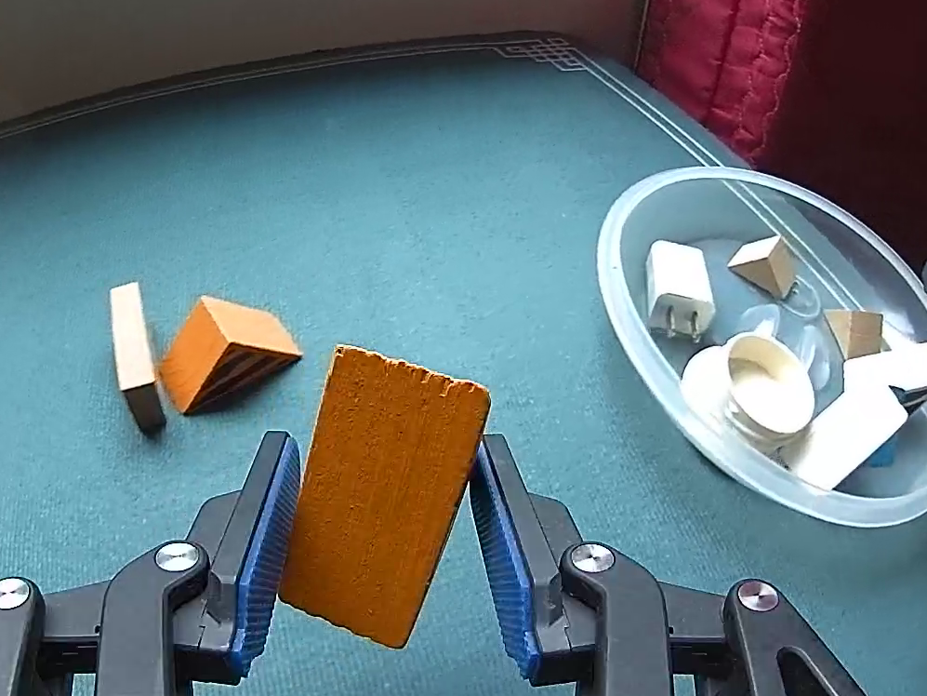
1. Give an estimate of the distance between the plain wooden block at (128, 326) and the orange wooden block at (397, 435).
16.1 cm
2. Quick check: width of the orange wooden block at (397, 435)?
2.9 cm
